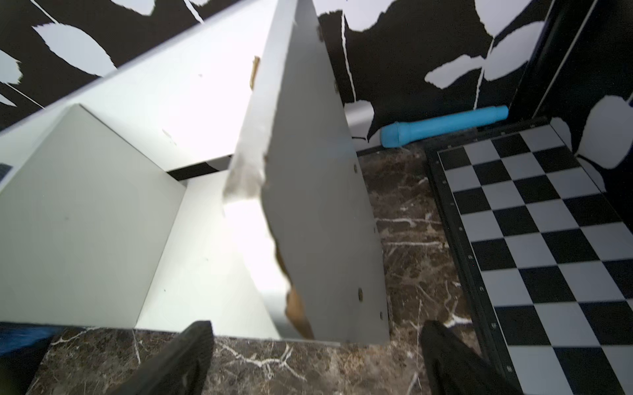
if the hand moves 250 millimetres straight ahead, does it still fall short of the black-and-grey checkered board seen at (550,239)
No
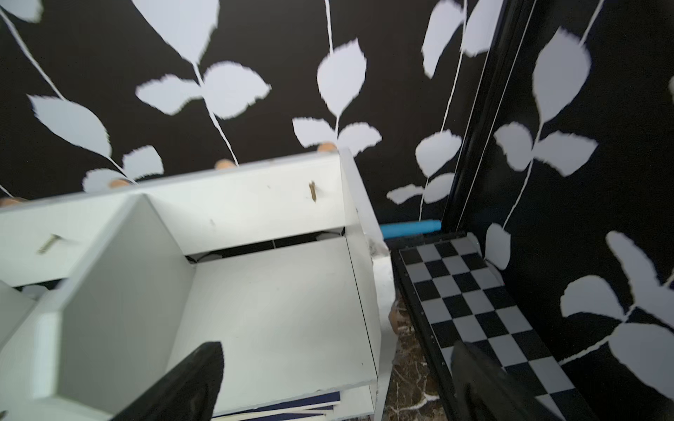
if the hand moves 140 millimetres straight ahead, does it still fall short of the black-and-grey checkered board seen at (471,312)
Yes
